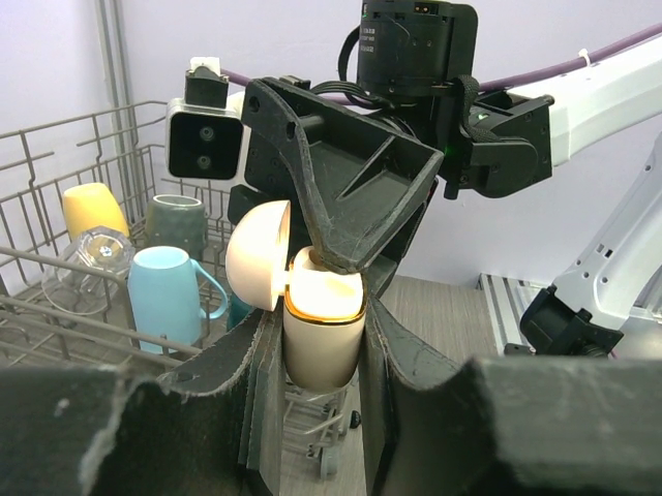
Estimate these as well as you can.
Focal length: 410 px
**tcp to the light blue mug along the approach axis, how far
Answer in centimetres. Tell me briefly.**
Roughly 16.1 centimetres ahead of the tips.

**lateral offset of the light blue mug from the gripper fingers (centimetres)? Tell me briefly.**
About 17.5 centimetres to the left, I think.

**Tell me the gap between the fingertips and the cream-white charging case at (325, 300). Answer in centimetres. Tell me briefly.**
Close to 4.1 centimetres.

